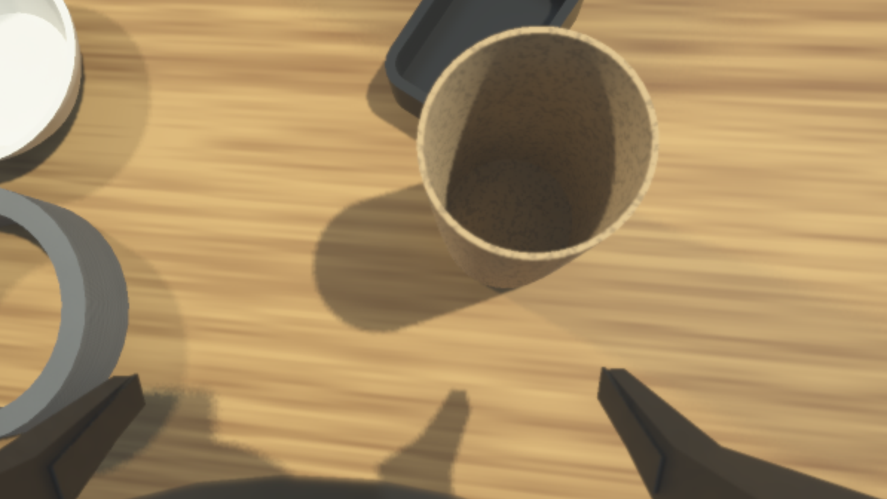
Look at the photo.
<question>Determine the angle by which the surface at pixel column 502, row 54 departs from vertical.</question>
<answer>0 degrees.</answer>
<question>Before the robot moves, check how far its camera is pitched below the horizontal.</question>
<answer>81 degrees.</answer>
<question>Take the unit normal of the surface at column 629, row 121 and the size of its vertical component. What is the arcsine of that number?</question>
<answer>0 degrees.</answer>
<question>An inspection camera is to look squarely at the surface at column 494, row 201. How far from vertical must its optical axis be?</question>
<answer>0 degrees.</answer>
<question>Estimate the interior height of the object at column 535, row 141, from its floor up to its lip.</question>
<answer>3.2 in.</answer>
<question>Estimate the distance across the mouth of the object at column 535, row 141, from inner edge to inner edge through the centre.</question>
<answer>1.9 in.</answer>
